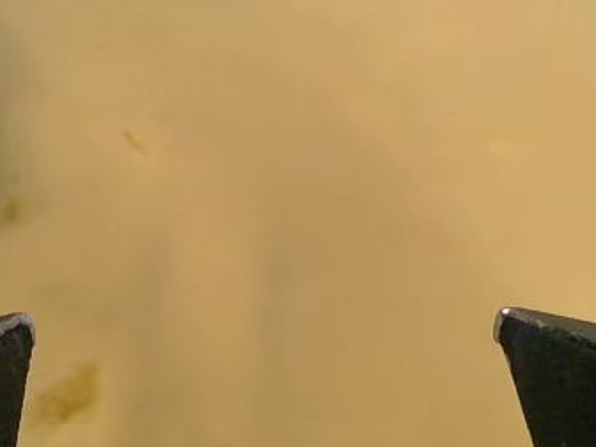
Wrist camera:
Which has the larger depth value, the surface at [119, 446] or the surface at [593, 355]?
The surface at [119, 446].
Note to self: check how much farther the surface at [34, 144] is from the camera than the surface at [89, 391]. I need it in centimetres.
Roughly 4.0 centimetres.
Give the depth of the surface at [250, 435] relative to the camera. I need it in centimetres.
Roughly 15.2 centimetres.
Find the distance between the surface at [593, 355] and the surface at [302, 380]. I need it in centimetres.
Roughly 9.0 centimetres.
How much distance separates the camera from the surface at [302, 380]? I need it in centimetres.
Roughly 16.3 centimetres.
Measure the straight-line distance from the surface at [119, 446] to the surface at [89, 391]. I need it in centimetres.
Roughly 1.5 centimetres.
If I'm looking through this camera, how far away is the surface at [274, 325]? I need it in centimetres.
Roughly 17.2 centimetres.
